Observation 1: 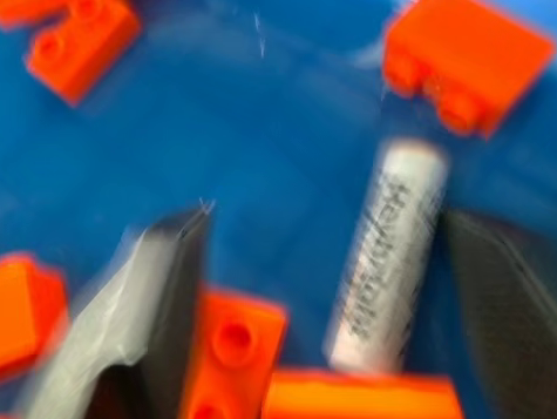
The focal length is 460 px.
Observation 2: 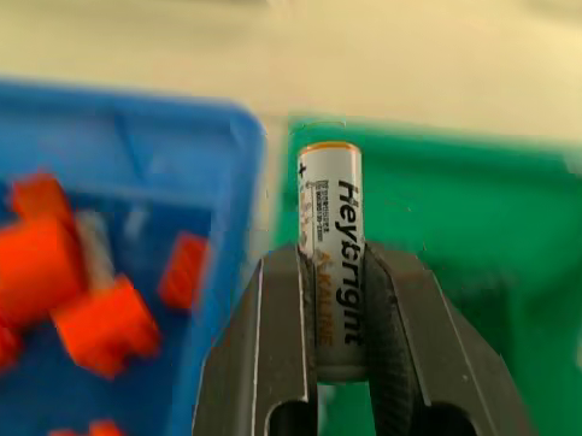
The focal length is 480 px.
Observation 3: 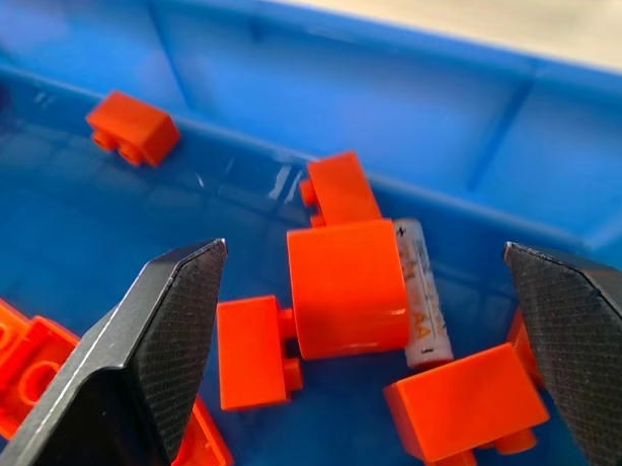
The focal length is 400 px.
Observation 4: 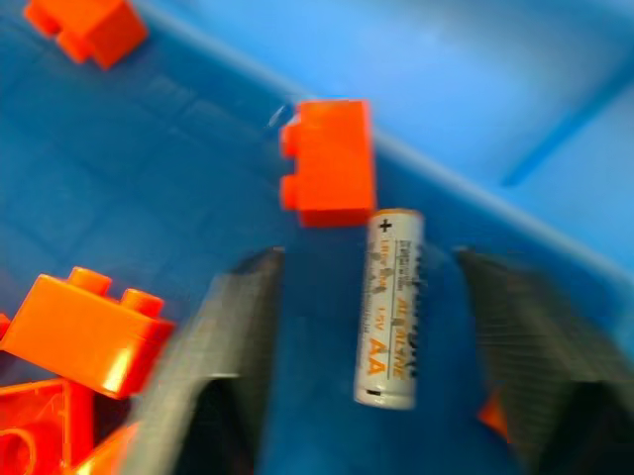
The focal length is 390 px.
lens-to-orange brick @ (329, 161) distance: 11.0 cm
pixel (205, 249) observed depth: 12.0 cm
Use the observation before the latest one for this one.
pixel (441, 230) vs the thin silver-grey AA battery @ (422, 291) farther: pixel (441, 230)
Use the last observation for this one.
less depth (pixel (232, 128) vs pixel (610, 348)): pixel (610, 348)
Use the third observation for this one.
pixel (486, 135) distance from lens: 12.6 cm
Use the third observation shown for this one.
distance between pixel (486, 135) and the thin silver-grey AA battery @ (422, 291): 5.4 cm
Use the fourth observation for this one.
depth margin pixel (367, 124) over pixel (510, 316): 3.8 cm
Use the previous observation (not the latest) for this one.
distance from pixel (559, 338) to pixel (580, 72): 6.9 cm
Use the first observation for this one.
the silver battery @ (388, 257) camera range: 9.7 cm
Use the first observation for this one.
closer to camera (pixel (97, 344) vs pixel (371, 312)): pixel (97, 344)
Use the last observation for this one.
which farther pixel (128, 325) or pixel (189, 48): pixel (189, 48)
